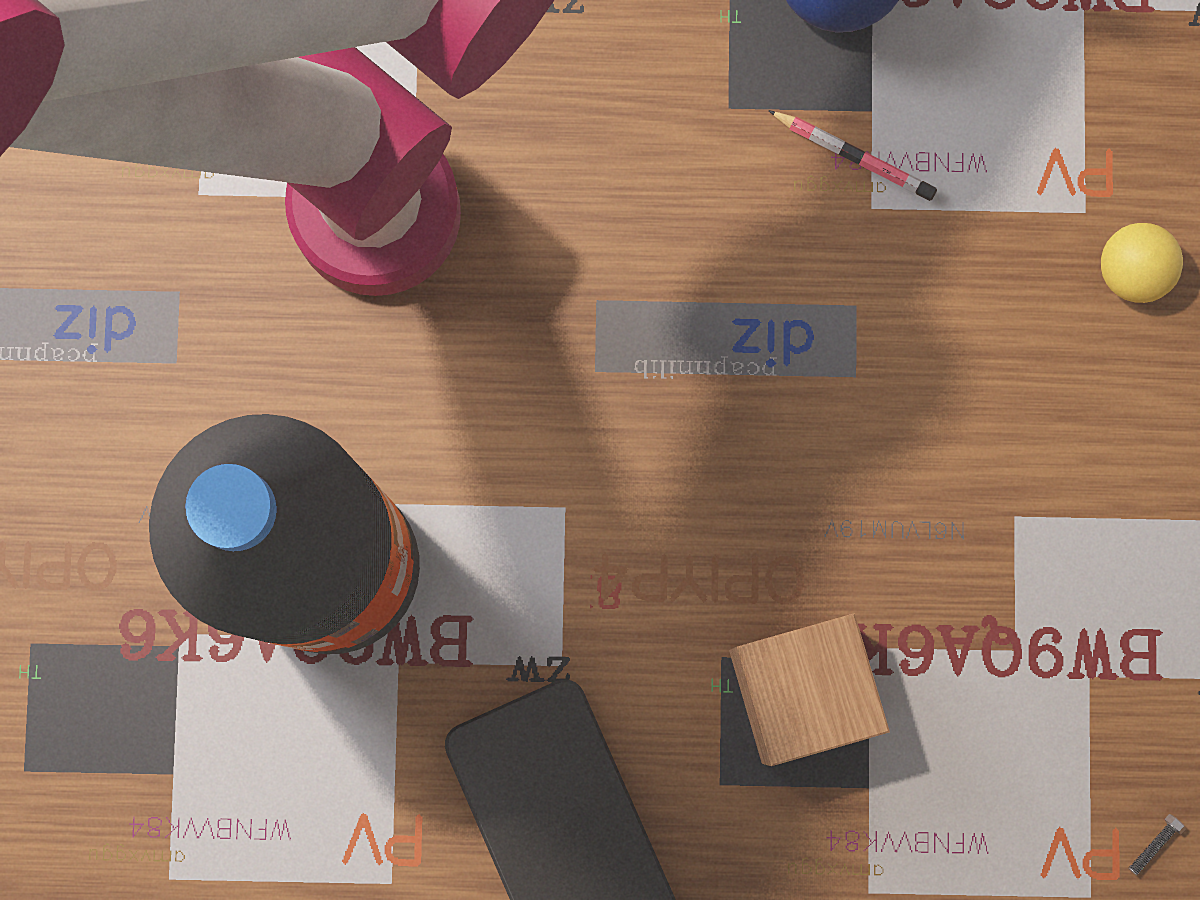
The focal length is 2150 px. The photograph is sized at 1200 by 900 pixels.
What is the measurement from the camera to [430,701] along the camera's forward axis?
3.493ft

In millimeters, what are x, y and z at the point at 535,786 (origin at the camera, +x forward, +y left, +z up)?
(1052, 32, -165)

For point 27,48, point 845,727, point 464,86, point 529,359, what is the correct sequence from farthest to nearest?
point 529,359
point 845,727
point 464,86
point 27,48

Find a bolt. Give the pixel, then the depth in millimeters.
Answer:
[1157, 843], 1052 millimeters

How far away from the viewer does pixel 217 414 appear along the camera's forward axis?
1.082 m

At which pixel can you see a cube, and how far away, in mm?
(809, 690), 1009 mm

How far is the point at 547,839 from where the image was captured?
104.9 centimetres

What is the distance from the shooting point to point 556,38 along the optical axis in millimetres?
1106

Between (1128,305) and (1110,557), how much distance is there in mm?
129

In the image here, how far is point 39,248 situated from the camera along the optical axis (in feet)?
3.582

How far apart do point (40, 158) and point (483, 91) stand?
0.229 m

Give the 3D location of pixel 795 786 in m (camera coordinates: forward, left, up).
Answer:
(1.061, -0.096, -0.166)

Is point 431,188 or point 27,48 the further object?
point 431,188

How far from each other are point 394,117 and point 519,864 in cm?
37.2

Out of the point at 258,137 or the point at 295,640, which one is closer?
the point at 258,137

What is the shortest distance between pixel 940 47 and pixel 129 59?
2.018 feet

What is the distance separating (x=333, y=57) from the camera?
91.6cm

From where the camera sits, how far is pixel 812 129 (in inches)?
43.07

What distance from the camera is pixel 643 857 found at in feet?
3.438
